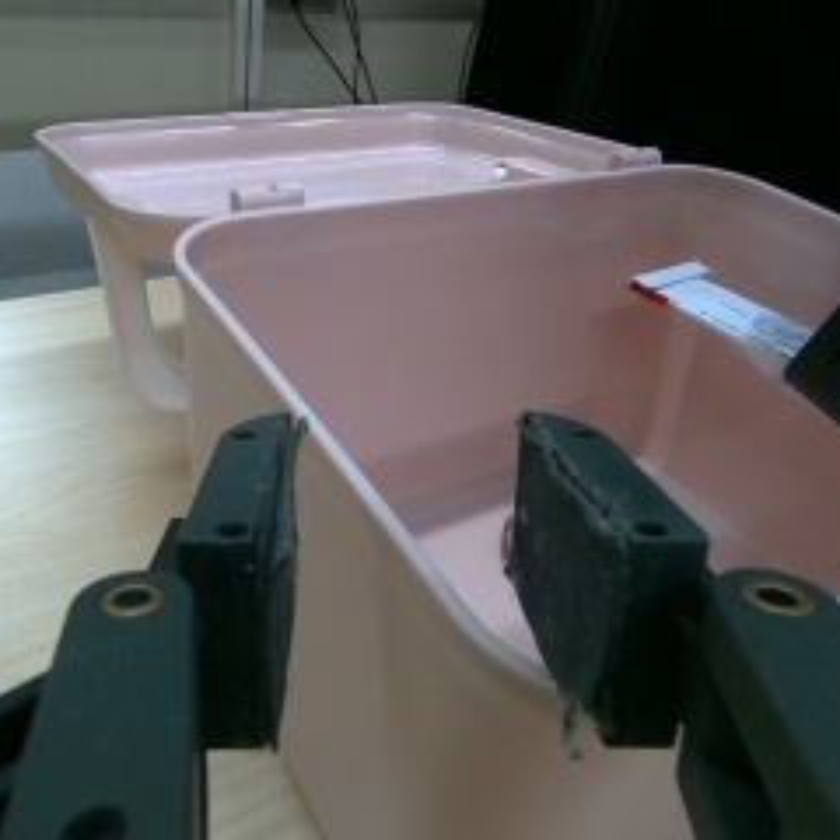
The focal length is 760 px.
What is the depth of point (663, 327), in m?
0.304
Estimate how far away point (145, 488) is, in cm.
29.5
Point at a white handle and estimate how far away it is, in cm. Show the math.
Location: (152, 369)
Edges: (92, 222), (173, 412)
Span in the image = sqrt((173 - 92)^2 + (412 - 222)^2) = 207 px
Physical span ≈ 7.5 cm
Depth = focal length * physical span / span in the image = 760 * 7.5 / 207 = 27.5 cm
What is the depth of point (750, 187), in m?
0.262
